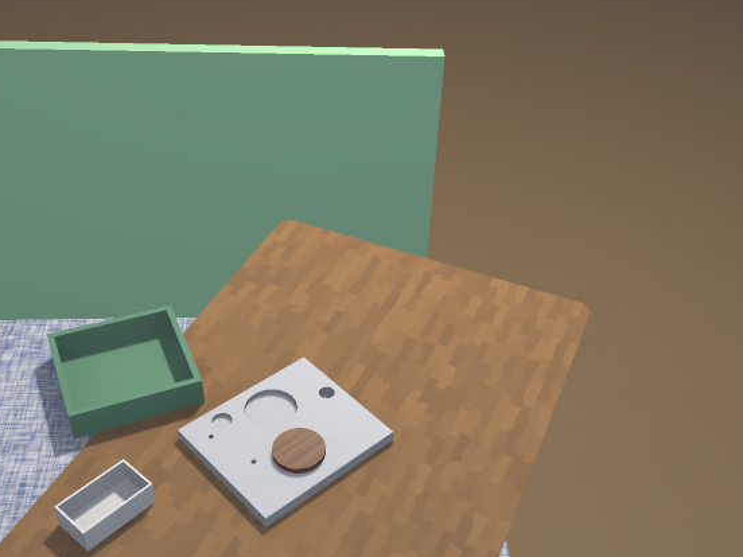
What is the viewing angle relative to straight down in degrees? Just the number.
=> 51
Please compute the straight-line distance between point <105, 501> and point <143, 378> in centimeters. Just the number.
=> 14.2
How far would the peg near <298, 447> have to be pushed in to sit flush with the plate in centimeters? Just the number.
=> 0.6
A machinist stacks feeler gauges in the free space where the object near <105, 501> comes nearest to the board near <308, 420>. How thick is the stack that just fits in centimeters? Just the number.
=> 5.2
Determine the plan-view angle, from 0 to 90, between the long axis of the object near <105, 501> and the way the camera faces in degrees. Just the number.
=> 41
